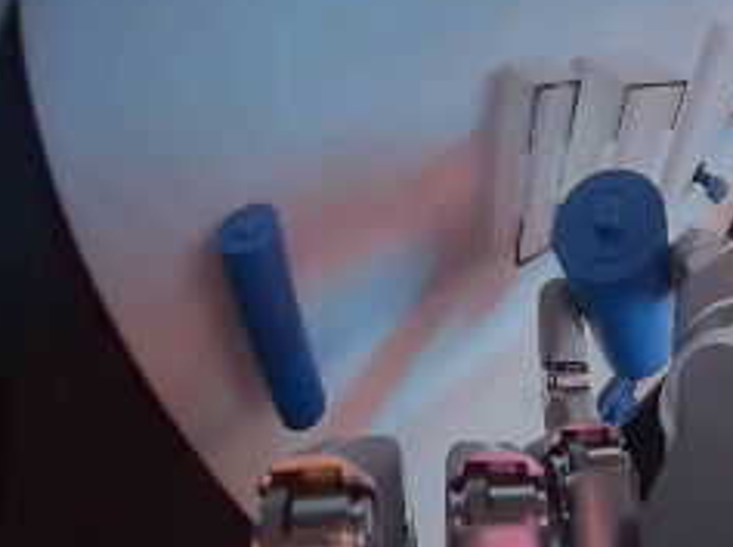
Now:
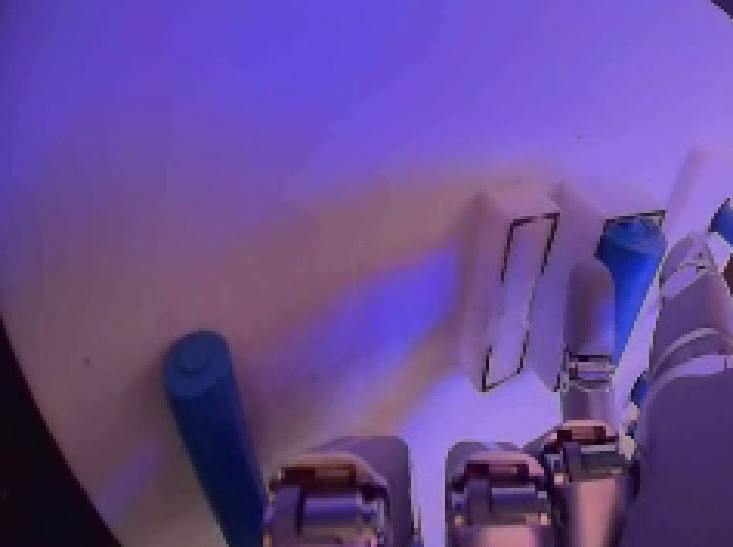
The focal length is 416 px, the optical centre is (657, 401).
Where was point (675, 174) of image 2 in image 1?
[700, 50]
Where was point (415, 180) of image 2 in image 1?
[441, 55]
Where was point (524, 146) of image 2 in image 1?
[543, 20]
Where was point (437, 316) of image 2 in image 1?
[469, 191]
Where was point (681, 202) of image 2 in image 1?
[707, 77]
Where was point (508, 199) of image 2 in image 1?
[531, 70]
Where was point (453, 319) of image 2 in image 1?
[484, 195]
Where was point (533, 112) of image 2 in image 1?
out of view
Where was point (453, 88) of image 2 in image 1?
out of view
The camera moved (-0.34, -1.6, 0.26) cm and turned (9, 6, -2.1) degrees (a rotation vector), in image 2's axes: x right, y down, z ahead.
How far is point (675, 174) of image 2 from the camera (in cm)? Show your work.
Same point in image 1: (700, 50)
Lens distortion: too large to triangulate
Depth ≈ 17.9 cm
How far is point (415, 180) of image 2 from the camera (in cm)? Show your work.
Same point in image 1: (441, 55)
Lens distortion: too large to triangulate
Depth ≈ 8.2 cm
